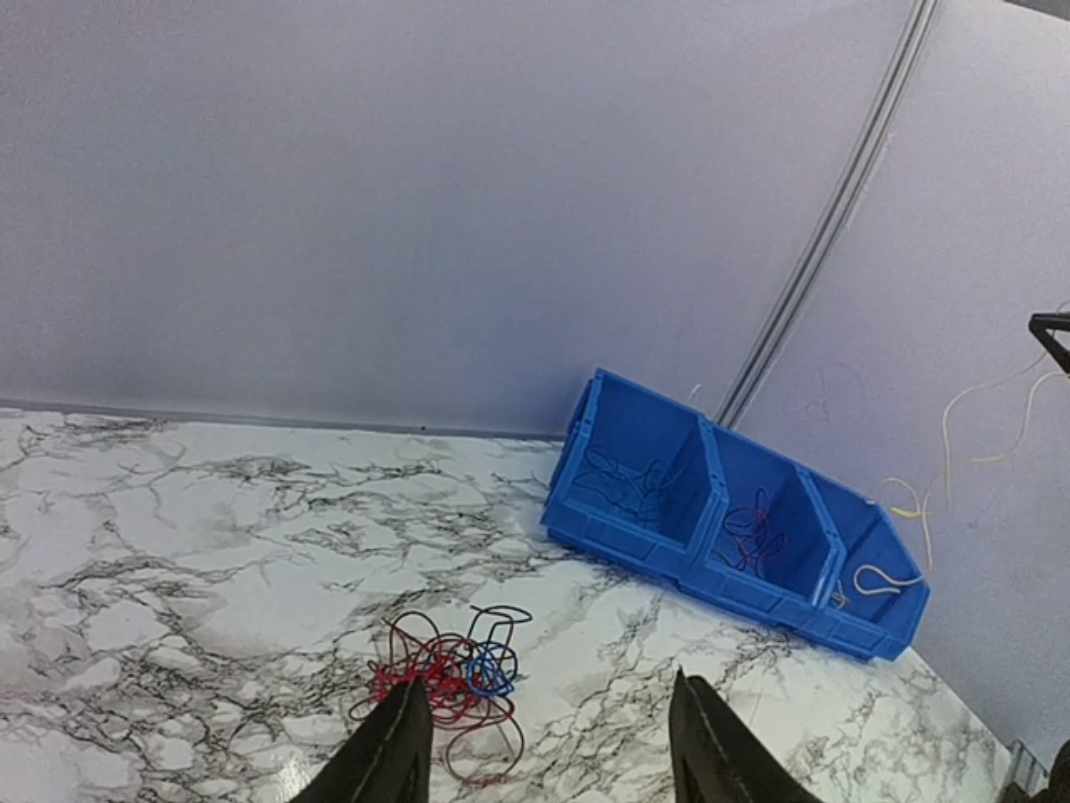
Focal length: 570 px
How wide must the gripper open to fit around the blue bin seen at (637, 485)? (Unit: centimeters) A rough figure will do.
17 cm

